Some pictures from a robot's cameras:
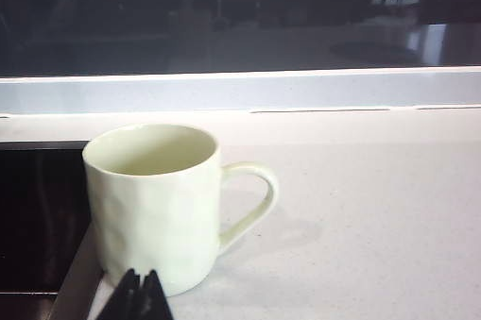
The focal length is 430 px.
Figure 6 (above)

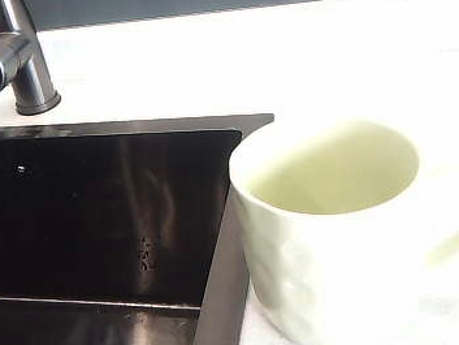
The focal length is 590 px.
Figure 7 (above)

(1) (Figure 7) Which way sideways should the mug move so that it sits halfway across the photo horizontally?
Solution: left
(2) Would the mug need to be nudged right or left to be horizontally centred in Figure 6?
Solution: right
